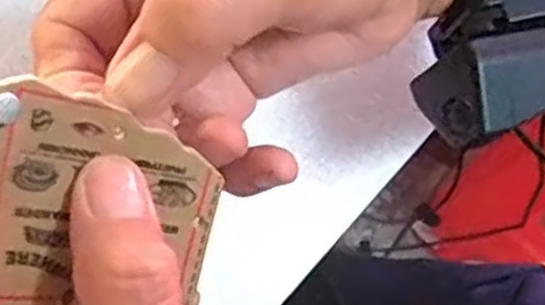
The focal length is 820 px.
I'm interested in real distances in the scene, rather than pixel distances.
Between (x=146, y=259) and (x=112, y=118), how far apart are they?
1.44 inches

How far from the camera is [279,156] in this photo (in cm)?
23.0

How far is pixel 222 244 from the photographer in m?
0.302

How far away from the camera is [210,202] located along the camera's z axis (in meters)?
0.214

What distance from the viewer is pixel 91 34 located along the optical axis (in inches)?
8.60

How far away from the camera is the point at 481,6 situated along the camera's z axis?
26.4cm

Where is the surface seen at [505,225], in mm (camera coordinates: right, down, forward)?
(256, 80, 919)

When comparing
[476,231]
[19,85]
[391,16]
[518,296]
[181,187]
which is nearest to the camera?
[19,85]

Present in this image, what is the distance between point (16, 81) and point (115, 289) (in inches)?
1.99

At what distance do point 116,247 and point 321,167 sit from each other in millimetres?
144

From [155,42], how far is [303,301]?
296 mm

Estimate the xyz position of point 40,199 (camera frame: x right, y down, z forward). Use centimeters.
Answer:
(-5.4, 1.1, 18.6)

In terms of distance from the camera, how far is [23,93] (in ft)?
0.585

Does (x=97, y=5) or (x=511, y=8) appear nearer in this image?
(x=97, y=5)

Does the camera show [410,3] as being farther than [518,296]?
No

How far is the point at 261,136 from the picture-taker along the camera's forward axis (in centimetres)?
31.3

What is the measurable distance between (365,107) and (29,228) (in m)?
0.168

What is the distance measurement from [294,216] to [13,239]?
0.465 feet

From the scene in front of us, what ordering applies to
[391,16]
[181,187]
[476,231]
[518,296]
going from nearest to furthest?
[181,187] < [391,16] < [518,296] < [476,231]

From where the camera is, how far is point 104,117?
0.192m

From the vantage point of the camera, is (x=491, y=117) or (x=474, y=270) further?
(x=474, y=270)

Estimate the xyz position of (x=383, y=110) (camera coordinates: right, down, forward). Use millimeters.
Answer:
(43, -16, 320)

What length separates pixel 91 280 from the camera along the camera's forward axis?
0.175 metres
